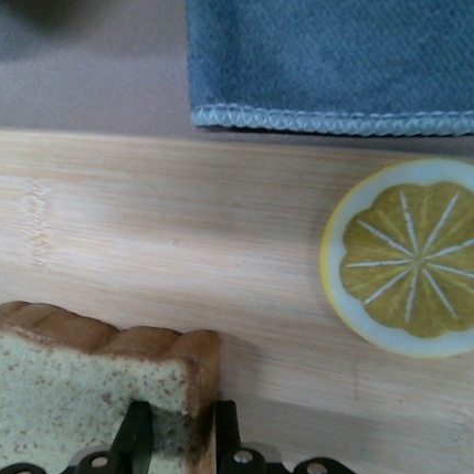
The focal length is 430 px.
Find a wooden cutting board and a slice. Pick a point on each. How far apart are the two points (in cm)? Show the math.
Wooden cutting board: at (179, 234), depth ≈ 14.8 cm
Slice: at (434, 251), depth ≈ 11.9 cm
Offset in the image plane ≈ 7.4 cm
Depth offset = 14.8 - 11.9 = 2.9 cm
Straight-line distance = √(offset in the image plane² + depth offset²) = √(7.4² + 2.9²) = 7.9 cm
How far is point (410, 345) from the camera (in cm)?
13.0
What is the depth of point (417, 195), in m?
0.116
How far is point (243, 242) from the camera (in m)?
0.141
